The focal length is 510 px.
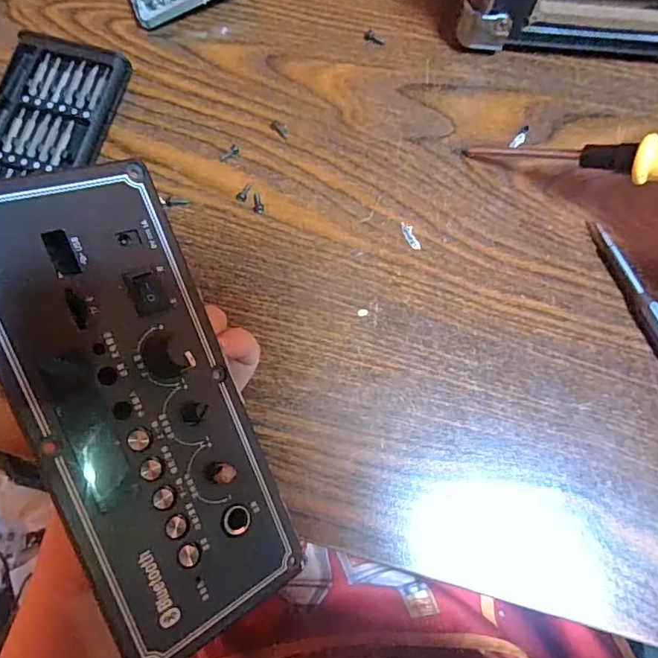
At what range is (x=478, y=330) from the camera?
0.851ft

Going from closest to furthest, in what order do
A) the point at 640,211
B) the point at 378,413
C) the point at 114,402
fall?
the point at 114,402 → the point at 378,413 → the point at 640,211

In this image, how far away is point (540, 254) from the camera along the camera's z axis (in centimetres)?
27.0

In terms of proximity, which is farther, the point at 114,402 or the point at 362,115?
the point at 362,115

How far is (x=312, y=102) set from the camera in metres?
0.29

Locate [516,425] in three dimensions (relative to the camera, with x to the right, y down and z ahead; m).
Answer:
(0.089, 0.047, 0.248)

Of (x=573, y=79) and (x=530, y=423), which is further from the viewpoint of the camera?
(x=573, y=79)

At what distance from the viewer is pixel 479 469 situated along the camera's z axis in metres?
0.24

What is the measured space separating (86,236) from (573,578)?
247mm

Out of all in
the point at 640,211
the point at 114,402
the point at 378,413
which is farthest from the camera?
the point at 640,211

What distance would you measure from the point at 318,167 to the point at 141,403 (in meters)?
0.17

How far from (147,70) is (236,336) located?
181 mm

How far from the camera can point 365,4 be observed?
0.999 feet

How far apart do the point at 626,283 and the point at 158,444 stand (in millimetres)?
235

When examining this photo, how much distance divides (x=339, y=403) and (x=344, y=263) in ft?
0.24

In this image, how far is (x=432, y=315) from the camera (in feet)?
0.85

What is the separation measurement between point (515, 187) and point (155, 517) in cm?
23.7

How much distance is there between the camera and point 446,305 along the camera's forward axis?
262 mm

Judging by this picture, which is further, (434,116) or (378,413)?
(434,116)

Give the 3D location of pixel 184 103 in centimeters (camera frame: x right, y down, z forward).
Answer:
(-8.1, -12.5, 28.5)

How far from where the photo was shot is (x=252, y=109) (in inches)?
11.24

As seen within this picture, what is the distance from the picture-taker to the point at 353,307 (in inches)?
10.21

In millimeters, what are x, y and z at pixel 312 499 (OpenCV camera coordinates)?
(-8, 80, 235)
